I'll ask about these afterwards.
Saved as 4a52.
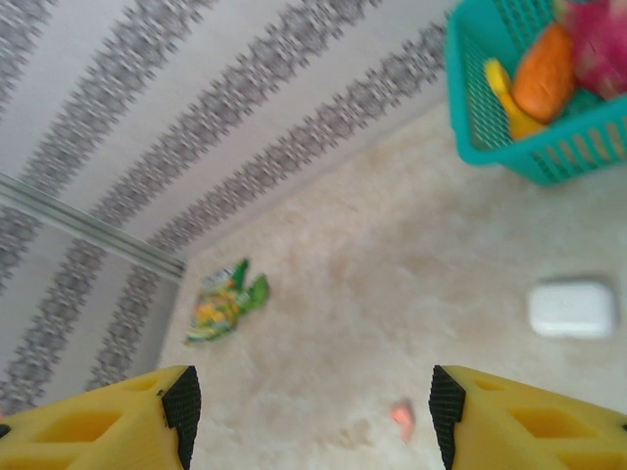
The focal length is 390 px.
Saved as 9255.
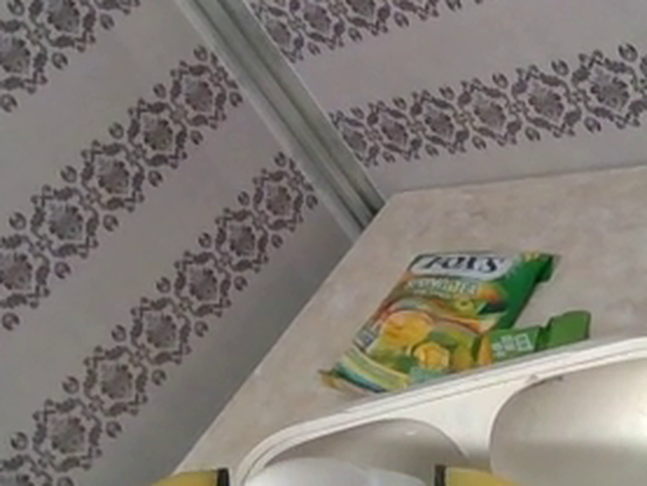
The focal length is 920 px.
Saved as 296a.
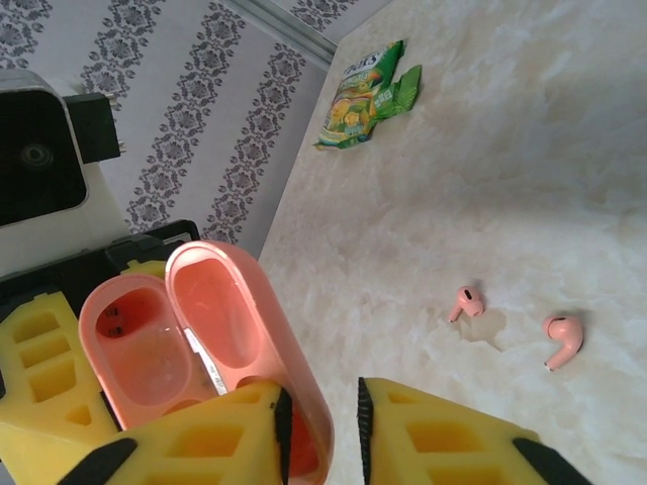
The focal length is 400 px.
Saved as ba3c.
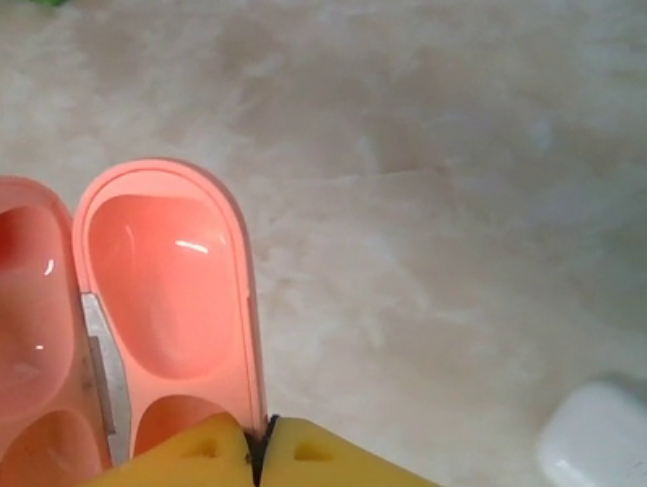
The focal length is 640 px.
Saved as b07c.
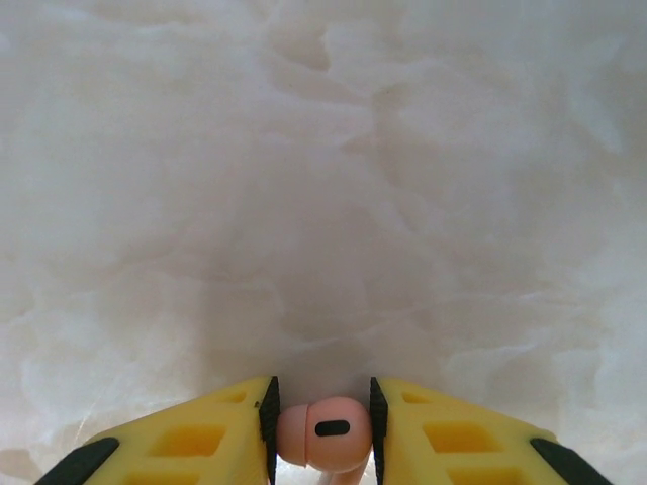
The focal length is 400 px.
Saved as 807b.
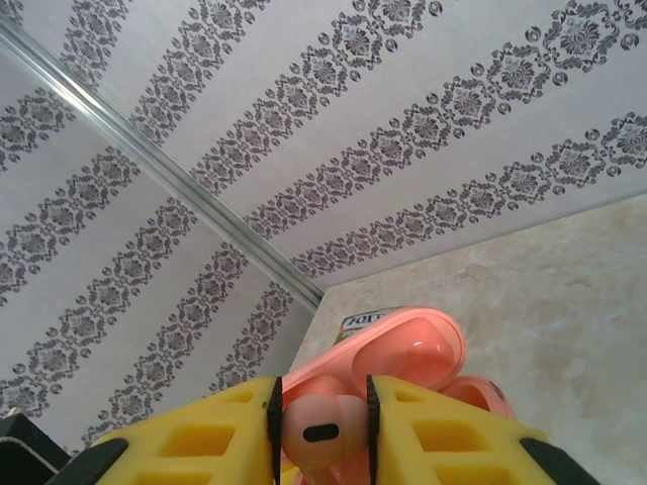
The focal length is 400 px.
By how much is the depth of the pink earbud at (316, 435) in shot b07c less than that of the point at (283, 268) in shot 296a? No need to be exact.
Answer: 0.54 m
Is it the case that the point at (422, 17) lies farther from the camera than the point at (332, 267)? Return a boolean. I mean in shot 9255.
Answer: False
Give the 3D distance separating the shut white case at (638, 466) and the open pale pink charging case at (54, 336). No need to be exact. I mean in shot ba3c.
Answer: 0.22 m
